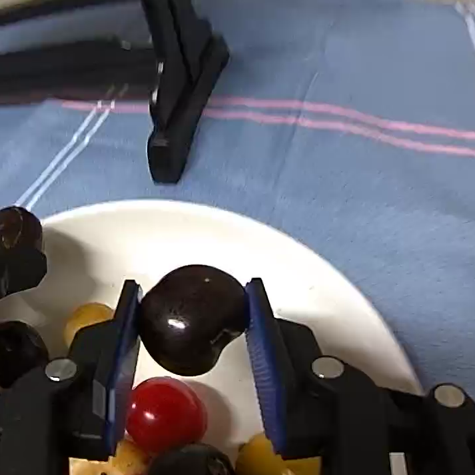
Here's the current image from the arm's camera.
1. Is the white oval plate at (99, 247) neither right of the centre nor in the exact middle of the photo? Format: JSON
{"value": "yes"}
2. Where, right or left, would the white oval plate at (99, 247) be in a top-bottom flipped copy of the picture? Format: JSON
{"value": "left"}
